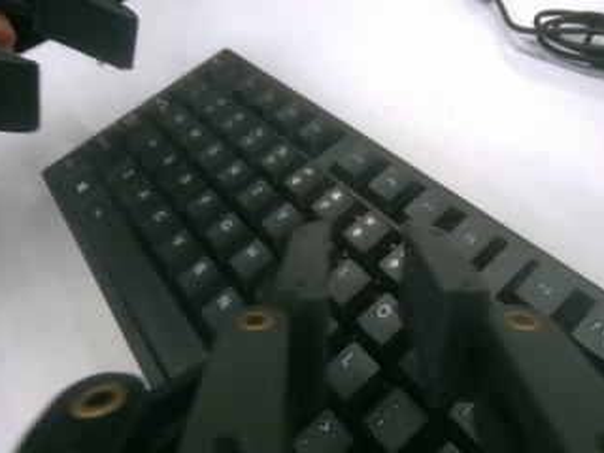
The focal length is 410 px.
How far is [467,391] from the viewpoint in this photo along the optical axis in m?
0.07

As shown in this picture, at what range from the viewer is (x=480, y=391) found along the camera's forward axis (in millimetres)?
69

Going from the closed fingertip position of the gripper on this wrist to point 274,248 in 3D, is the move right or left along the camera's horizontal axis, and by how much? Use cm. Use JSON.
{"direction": "left", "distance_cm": 2.7}

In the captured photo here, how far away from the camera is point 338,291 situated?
13.9 cm

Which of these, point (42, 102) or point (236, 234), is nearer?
point (236, 234)

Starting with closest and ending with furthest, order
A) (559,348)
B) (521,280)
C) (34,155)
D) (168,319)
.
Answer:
1. (559,348)
2. (521,280)
3. (168,319)
4. (34,155)

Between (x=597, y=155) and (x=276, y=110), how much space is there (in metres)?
0.15

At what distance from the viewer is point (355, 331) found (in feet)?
0.44

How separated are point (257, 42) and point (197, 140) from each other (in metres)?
0.12

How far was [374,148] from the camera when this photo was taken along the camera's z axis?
6.88 inches

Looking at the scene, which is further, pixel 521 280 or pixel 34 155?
pixel 34 155

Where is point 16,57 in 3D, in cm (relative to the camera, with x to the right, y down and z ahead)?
(-8.0, -4.8, 12.1)

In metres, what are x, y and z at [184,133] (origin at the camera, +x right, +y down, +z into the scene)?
(-0.059, -0.048, 0.213)

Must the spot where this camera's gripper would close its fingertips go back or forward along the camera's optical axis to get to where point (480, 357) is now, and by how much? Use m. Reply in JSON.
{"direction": "back", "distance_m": 0.044}

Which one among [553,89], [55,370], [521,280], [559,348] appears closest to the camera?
[559,348]

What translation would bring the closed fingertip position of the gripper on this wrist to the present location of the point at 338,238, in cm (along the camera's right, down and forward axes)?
(-0.2, -0.2, 4.3)

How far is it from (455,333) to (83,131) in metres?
0.27

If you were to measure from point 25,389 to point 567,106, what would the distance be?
0.890 feet

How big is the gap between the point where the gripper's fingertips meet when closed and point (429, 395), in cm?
4.6

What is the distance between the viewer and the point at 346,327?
136 millimetres

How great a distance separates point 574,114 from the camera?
0.608 ft

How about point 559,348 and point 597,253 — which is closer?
point 559,348

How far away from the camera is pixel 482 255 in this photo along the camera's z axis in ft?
0.44

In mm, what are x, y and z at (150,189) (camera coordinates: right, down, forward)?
(-70, -17, 195)

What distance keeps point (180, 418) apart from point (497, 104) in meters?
0.20

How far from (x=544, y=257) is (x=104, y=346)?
6.79 inches

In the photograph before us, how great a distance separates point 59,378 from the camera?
17.2cm
